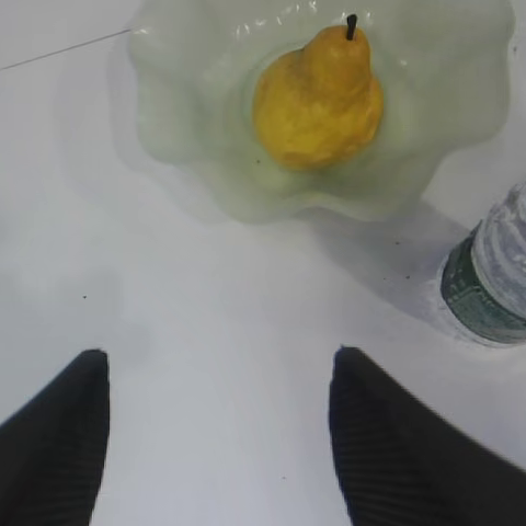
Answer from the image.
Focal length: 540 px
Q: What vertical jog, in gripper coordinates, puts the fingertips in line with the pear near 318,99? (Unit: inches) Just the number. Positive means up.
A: 1.7
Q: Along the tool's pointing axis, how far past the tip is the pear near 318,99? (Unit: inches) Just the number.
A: 7.6
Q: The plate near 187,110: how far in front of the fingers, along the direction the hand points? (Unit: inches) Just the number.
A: 10.1
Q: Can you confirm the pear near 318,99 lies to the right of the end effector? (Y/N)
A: Y
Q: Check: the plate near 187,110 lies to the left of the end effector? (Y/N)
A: Y
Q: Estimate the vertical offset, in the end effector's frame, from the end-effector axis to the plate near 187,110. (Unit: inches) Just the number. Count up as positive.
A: 1.2
